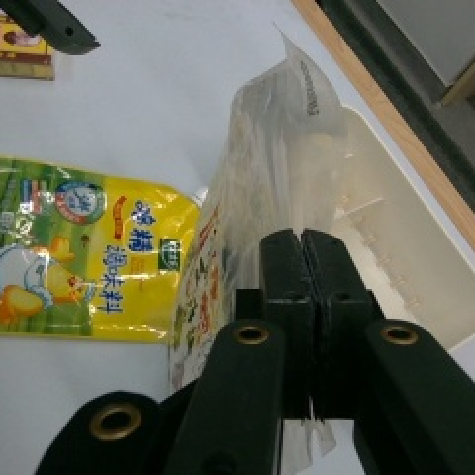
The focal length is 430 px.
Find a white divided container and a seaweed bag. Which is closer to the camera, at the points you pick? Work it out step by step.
White divided container: pixel (416, 272), depth ~ 40.8 cm
Seaweed bag: pixel (76, 236), depth ~ 35.2 cm
Comparison: 35.2 < 40.8
Closer to the camera: seaweed bag
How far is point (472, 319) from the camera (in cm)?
36.0
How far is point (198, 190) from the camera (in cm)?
42.5
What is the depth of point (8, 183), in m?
0.351
